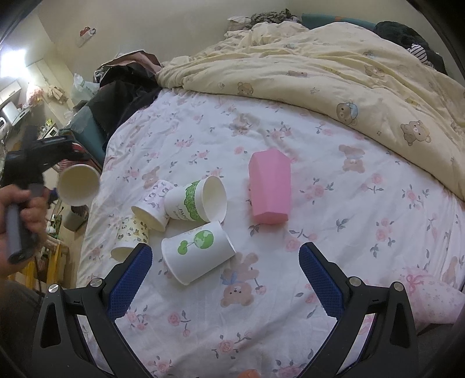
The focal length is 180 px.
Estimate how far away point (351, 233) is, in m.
0.187
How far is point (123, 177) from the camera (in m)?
0.417
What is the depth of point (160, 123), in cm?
52.6
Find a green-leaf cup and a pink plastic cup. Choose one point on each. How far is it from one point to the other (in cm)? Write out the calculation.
Green-leaf cup: at (198, 201), depth ≈ 23.2 cm
Pink plastic cup: at (270, 189), depth ≈ 22.5 cm
Offset in the image plane ≈ 9.5 cm
Depth offset = 23.2 - 22.5 = 0.7 cm
Distance = √(offset in the image plane² + depth offset²) = √(9.5² + 0.7²) = 9.5 cm
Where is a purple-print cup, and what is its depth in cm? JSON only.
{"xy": [153, 205], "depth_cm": 26.2}
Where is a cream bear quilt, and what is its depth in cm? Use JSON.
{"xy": [334, 73], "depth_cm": 33.0}
